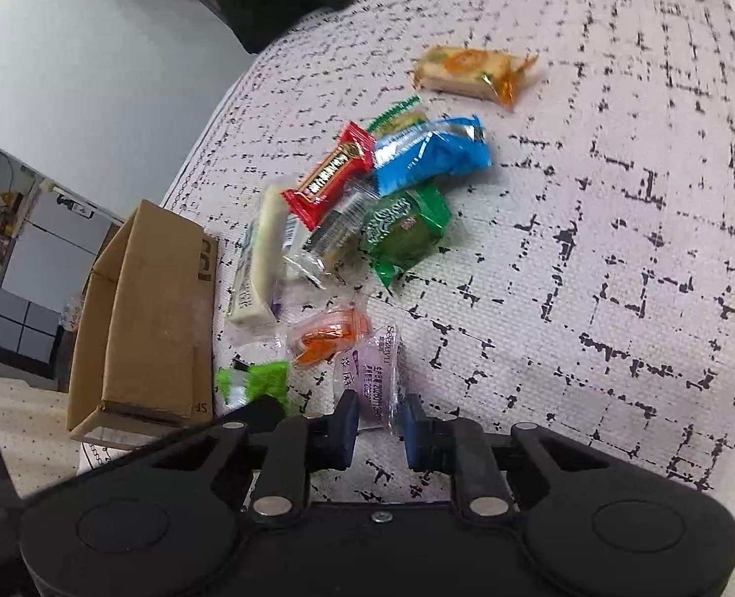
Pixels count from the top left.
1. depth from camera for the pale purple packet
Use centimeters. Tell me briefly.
Along the camera's viewing axis, the pale purple packet is 14.4 centimetres out.
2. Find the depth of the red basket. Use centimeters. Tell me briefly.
This image doesn't seem to have a red basket in it.
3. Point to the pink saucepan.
I'd need a view that shows the pink saucepan, and this one doesn't.
